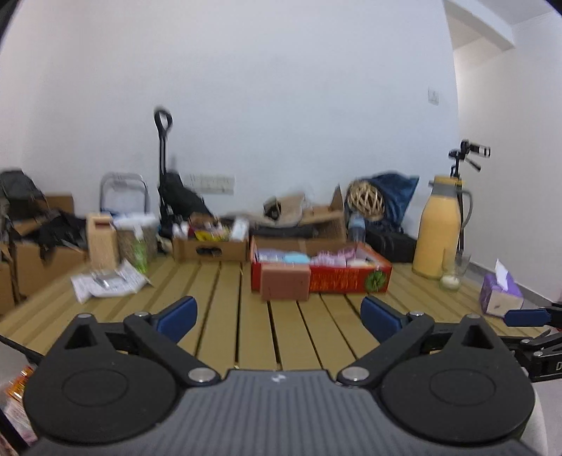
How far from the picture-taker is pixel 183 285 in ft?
1.81

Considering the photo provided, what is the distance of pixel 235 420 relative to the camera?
0.145ft

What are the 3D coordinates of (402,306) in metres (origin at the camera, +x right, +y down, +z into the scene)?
(0.268, 0.157, 0.514)

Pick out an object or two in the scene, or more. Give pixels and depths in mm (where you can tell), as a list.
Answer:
- glass candle jar [451,279]
- purple tissue box [501,296]: 419 mm
- red cardboard box [351,277]: 559 mm
- brownish-pink sponge block [285,281]: 512 mm
- slatted wooden table [225,316]: 447 mm
- wrapped packet [105,285]: 483 mm

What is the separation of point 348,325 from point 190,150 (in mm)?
1106

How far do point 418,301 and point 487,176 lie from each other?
2.19 m

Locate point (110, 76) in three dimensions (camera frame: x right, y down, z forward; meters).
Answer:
(-0.939, -0.874, 1.027)

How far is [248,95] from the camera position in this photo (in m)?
1.17

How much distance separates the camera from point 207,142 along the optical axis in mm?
1199

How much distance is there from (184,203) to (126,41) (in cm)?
108.0

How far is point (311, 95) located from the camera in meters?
1.20

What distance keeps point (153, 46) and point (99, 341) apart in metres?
1.56

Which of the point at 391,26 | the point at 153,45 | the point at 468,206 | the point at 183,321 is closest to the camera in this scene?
the point at 183,321

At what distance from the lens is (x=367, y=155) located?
4.253 feet

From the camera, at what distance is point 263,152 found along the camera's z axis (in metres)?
1.24

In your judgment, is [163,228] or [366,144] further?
[366,144]

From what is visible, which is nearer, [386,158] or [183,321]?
[183,321]

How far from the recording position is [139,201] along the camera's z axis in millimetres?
1209
